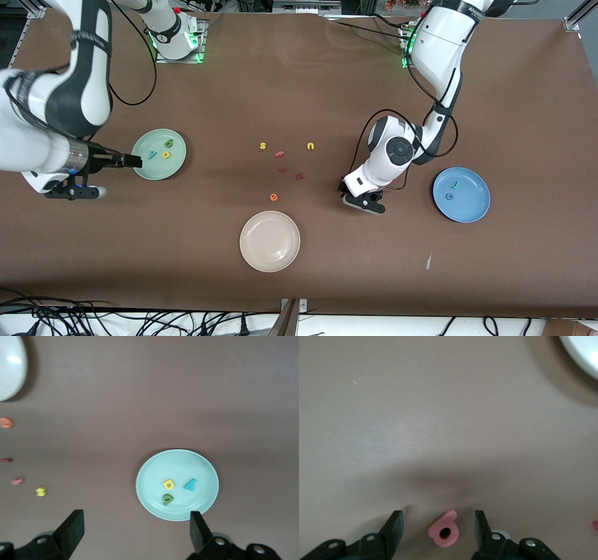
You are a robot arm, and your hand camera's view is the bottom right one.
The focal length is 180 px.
How much distance lies between the salmon-pink letter located at (444, 533) and the spot at (589, 395), point to point?
1: 377 millimetres
2: 628 millimetres
3: 226 millimetres
4: 1047 millimetres
Answer: 3: 226 millimetres
Where along the depth axis is the spot at (339, 489), counting from the camera?
1: 483 millimetres
2: 338 millimetres
3: 237 millimetres
4: 166 millimetres
Answer: 4: 166 millimetres
i need the depth for the salmon-pink letter located at (444, 533)
1: 177 millimetres
2: 41 millimetres
3: 85 millimetres
4: 20 millimetres
Answer: 1: 177 millimetres
Checking: how far is the spot at (543, 529) from my camera right now?
1: 362 millimetres
2: 104 millimetres
3: 194 millimetres
4: 56 millimetres
Answer: 3: 194 millimetres
Is the spot at (589, 395) less than 110 millimetres away from where the picture was taken?
1: Yes
2: No
Answer: 2: No
Can you tell if the spot at (548, 469) is more than 500 millimetres away from the camera?
1: Yes
2: No
Answer: 2: No
What is the distance between the camera and the spot at (339, 419)?
1: 113 millimetres
2: 168 millimetres
3: 76 millimetres
Answer: 2: 168 millimetres
Has the spot at (424, 544) got more than 81 millimetres of space between it and the camera?
1: No
2: Yes
Answer: 2: Yes
